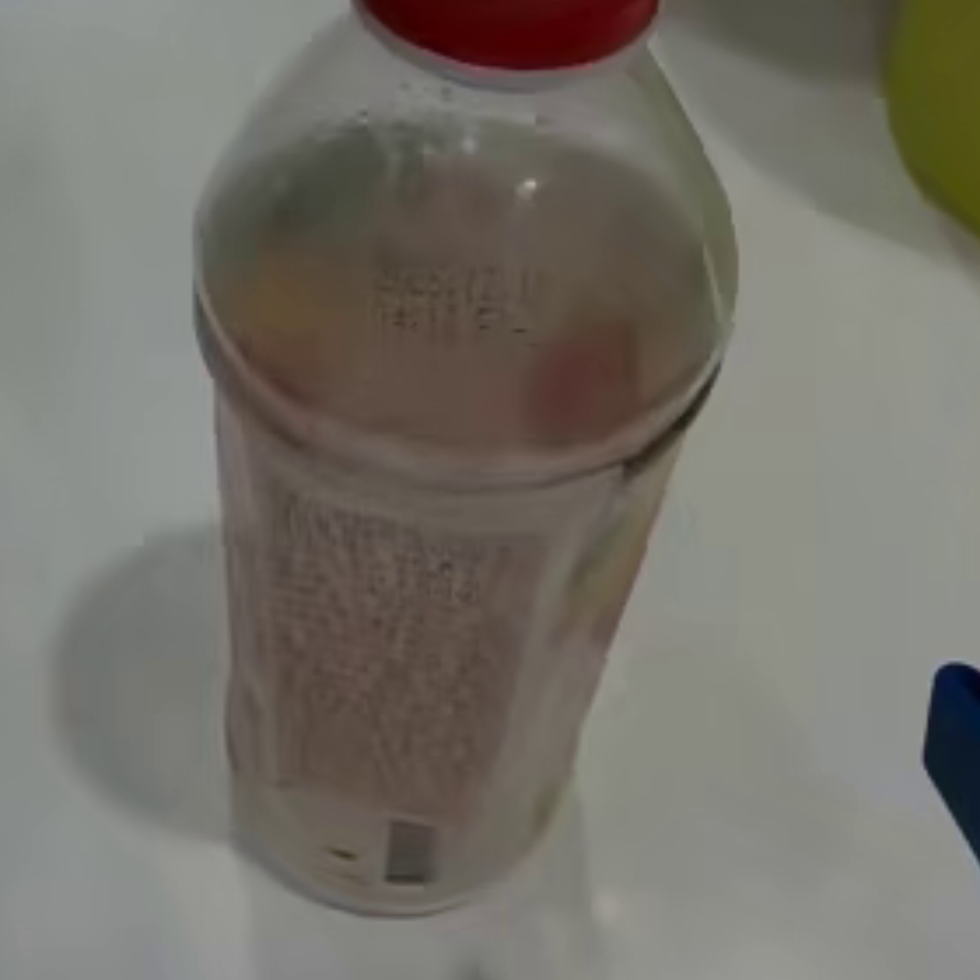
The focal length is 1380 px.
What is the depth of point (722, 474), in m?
0.335
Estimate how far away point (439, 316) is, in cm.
14.6
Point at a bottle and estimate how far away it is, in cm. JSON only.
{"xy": [456, 327], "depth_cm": 14.6}
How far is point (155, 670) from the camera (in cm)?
28.9
